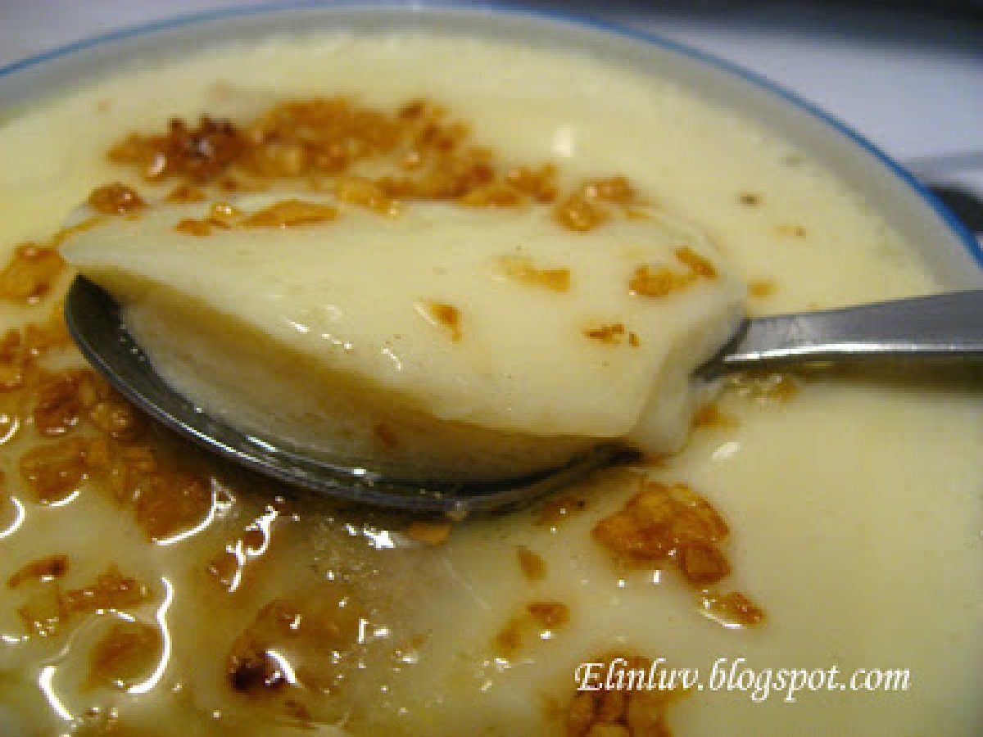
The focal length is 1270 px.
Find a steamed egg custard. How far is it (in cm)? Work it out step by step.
Pixel: (423, 323)
Edge pixels: (60, 249), (718, 347)
Apparent size = sqrt((718 - 60)^2 + (347 - 249)^2) = 665 px
True size ≈ 5.4 cm
Depth = focal length * true size / apparent size = 1270 * 5.4 / 665 = 10.3 cm
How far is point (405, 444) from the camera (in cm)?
10.3
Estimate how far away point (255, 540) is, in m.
0.10
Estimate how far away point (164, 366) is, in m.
0.11
